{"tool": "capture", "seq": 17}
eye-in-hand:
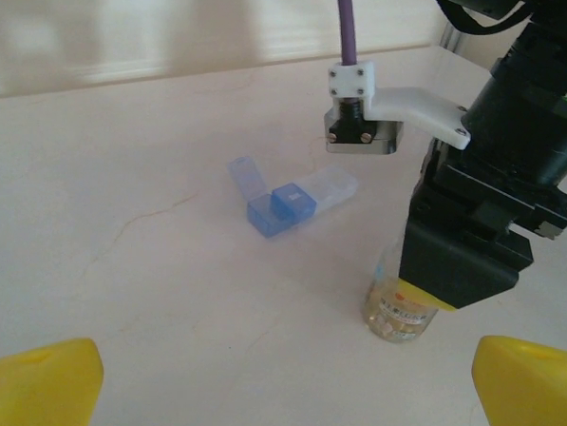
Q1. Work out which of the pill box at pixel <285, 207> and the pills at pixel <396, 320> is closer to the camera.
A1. The pills

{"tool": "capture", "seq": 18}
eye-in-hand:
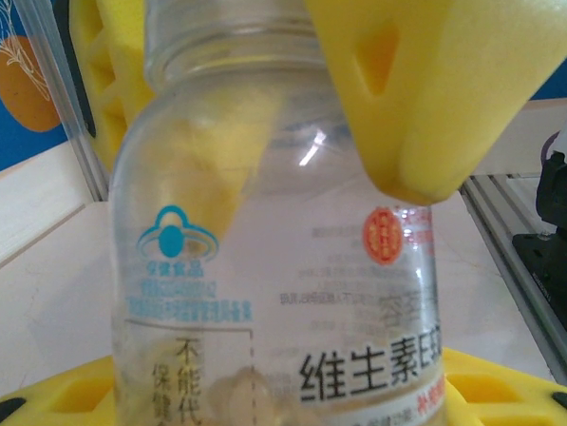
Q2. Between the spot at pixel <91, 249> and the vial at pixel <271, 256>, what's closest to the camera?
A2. The vial at pixel <271, 256>

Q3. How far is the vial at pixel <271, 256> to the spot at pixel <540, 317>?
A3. 40.6 centimetres

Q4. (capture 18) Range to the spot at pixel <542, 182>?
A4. 34.2 centimetres

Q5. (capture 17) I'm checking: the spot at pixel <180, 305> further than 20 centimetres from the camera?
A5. Yes

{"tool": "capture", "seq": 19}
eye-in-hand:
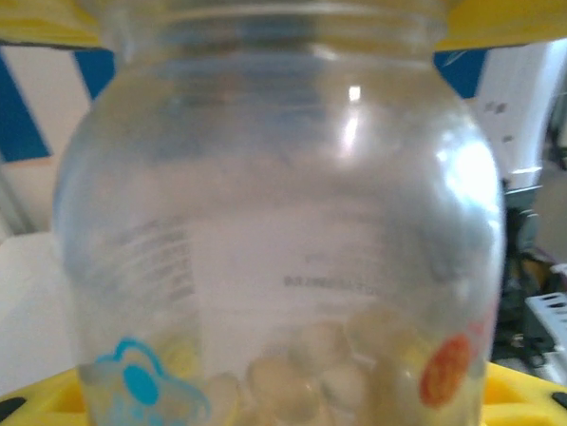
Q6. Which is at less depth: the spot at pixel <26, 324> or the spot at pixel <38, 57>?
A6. The spot at pixel <26, 324>

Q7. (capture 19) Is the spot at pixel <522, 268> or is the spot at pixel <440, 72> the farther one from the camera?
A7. The spot at pixel <440, 72>

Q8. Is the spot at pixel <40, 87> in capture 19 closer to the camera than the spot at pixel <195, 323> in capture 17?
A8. No

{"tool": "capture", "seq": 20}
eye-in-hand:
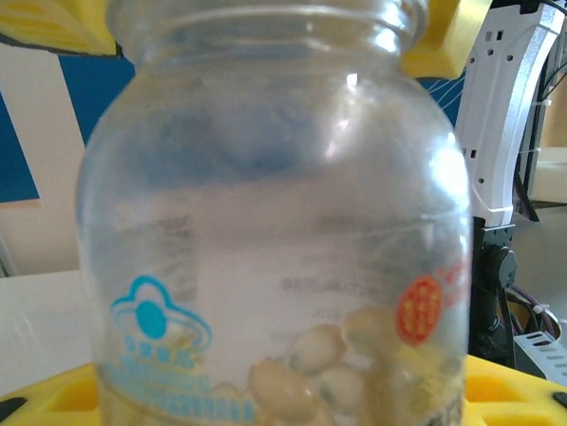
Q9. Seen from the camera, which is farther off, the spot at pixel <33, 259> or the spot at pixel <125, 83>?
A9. The spot at pixel <33, 259>

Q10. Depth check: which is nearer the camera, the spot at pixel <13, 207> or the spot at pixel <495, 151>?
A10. The spot at pixel <495, 151>

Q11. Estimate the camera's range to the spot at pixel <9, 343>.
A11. 50.1 centimetres

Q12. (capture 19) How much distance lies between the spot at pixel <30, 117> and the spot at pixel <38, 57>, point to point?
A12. 10.8 centimetres

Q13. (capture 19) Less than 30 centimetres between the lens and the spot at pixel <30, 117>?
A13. No

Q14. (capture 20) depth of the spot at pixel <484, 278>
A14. 37.1 centimetres

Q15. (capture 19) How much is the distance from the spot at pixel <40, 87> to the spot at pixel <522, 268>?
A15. 76.2 centimetres

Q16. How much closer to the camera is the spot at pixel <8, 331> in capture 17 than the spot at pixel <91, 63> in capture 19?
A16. 36.1 centimetres

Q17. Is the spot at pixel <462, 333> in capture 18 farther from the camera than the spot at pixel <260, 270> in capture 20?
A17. Yes

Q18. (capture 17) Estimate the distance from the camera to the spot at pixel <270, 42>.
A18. 63.2 centimetres

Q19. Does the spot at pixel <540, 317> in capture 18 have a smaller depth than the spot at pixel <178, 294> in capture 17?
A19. No

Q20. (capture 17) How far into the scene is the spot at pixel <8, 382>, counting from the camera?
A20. 6.7 centimetres

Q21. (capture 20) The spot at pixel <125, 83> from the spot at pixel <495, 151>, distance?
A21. 57.1 centimetres

